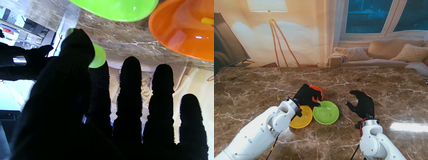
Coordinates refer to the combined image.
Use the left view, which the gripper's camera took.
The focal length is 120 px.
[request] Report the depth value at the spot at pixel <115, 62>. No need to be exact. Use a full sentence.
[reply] Seen from the camera, the spot at pixel <115, 62> lies at a depth of 0.67 m.
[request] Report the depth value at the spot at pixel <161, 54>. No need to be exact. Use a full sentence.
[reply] Seen from the camera, the spot at pixel <161, 54> lies at a depth of 0.40 m.
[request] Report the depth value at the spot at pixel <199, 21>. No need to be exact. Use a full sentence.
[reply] Seen from the camera, the spot at pixel <199, 21> lies at a depth of 0.15 m.
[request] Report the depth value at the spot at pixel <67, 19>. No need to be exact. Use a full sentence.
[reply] Seen from the camera, the spot at pixel <67, 19> lies at a depth of 0.43 m.
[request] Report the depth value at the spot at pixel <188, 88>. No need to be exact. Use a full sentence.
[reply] Seen from the camera, the spot at pixel <188, 88> lies at a depth of 0.38 m.
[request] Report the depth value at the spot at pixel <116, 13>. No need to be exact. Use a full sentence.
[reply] Seen from the camera, the spot at pixel <116, 13> lies at a depth of 0.17 m.
